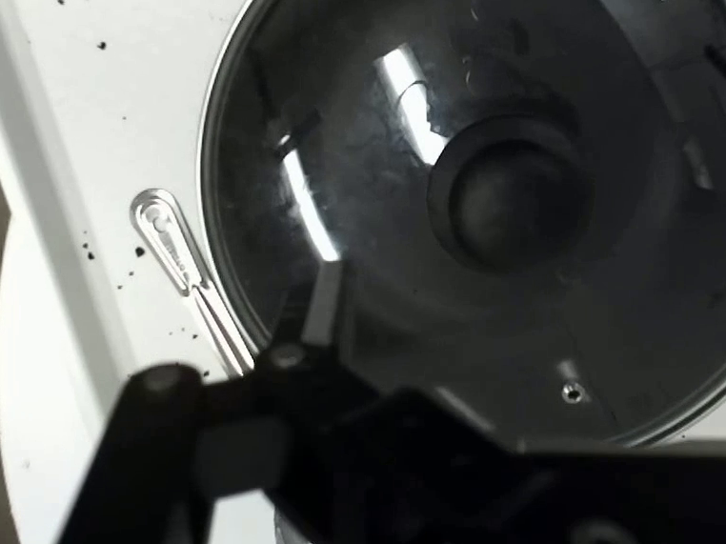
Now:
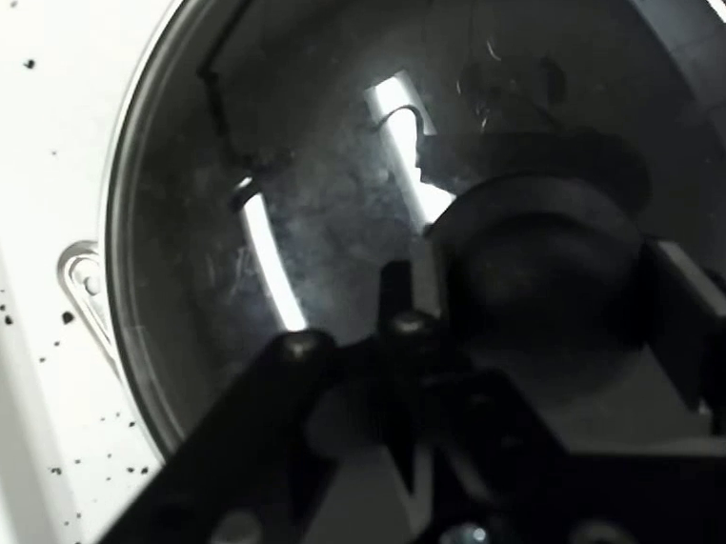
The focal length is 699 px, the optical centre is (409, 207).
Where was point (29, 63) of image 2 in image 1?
[101, 45]
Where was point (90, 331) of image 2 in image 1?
[159, 261]
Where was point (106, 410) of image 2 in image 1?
[173, 326]
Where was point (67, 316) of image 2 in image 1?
[139, 251]
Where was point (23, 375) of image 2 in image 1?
[104, 300]
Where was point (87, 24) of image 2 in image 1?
[148, 11]
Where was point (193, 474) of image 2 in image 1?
on the gripper
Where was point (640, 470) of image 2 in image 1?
on the gripper
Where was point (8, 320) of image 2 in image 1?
[90, 256]
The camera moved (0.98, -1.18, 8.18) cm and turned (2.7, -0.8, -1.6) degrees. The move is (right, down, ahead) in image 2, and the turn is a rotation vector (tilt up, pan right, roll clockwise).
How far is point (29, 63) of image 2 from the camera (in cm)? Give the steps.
Same point in image 1: (101, 45)
Lens distortion: small
With the camera's turn undone = (101, 45) rotated by (-2.7, 0.8, 1.6) degrees = (120, 72)
Shift in x = 120 - 29 = 91 px
Pixels from centre = 120 - 409 = -289 px
Depth = (focal length × move right - pixels from centre × move ahead) / shift = (699 × 0.98 - (-289) × 8.18) / 91 = (685.02 - (-2364.02)) / 91 = 3049.04 / 91 = 33.5 cm
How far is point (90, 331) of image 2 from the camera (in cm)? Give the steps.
Same point in image 1: (159, 261)
Lens distortion: small
With the camera's turn undone = (159, 261) rotated by (-2.7, 0.8, 1.6) degrees = (167, 287)
Shift in x = 167 - 90 = 77 px
Pixels from centre = 167 - 409 = -242 px
Depth = (focal length × move right - pixels from centre × move ahead) / shift = (699 × 0.98 - (-242) × 8.18) / 77 = (685.02 - (-1979.56)) / 77 = 2664.58 / 77 = 34.6 cm
